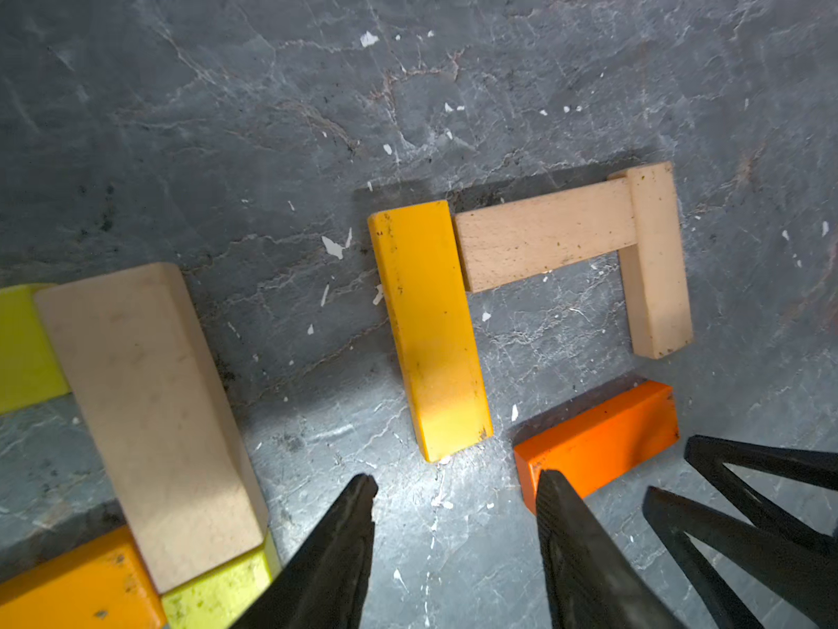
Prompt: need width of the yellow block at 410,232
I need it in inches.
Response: About 1.2 inches.

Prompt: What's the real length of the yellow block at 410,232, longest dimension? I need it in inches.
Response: About 3.5 inches.

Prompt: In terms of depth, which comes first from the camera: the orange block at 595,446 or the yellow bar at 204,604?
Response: The yellow bar.

